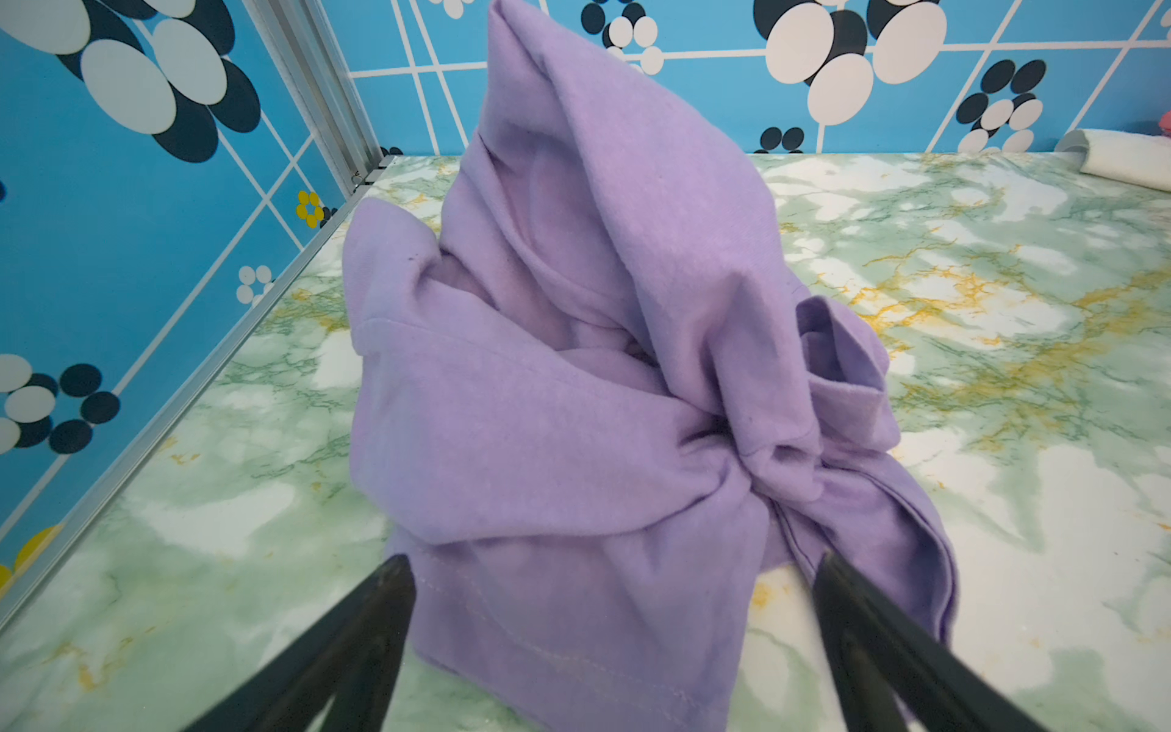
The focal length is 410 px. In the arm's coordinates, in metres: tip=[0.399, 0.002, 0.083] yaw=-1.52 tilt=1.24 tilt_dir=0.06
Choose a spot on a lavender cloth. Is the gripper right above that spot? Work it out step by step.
Lavender cloth: pixel (628, 430)
Where the gripper would land: (607, 625)
Gap right in the image ~ 0.008 m
Gap up in the image ~ 0.041 m
Image right, in the arm's axes = (cos(yaw), sin(yaw)) = (cos(-1.52), sin(-1.52)) = (0.051, -0.999)
Image up, in the arm's axes = (-sin(yaw), cos(yaw)) = (0.999, 0.051)
Move = gap right * image right + gap up * image up = 0.008 * (0.051, -0.999) + 0.041 * (0.999, 0.051) = (0.041, -0.006) m
Target = tip + move = (0.399, 0.002) + (0.041, -0.006) = (0.440, -0.004) m
Distance to move = sqrt(0.041**2 + (-0.006)**2) = 0.041 m
Lined up (within 0.02 m)? 0.041 >= 0.02, so no
